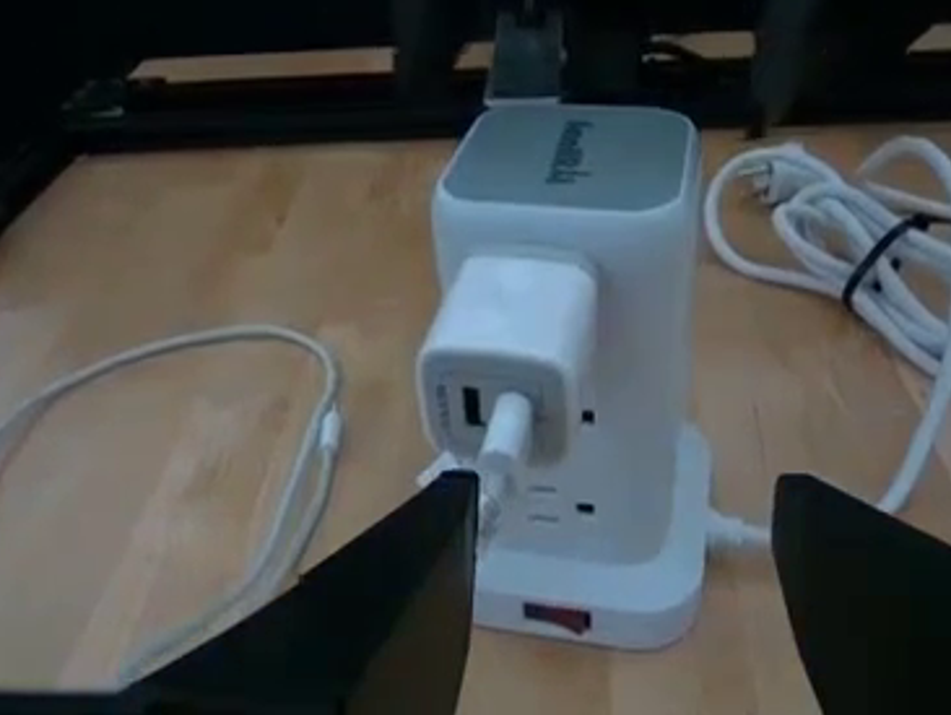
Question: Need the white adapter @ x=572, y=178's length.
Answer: 15.5 cm

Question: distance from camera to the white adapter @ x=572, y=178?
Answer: 18.7 cm

